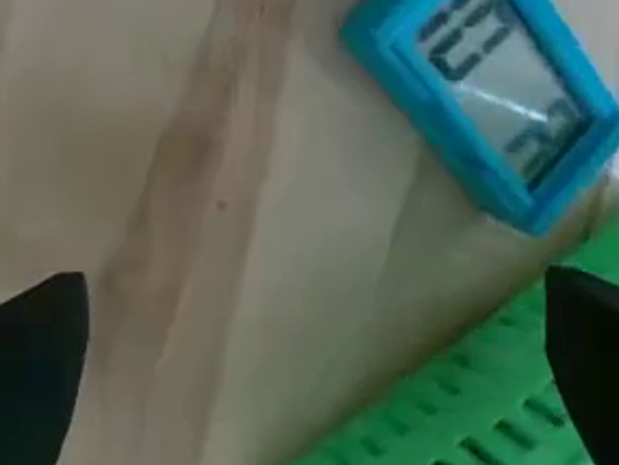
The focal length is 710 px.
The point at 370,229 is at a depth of 16.5cm.
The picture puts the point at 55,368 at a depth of 9.1cm.
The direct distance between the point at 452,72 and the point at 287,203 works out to 4.4cm.
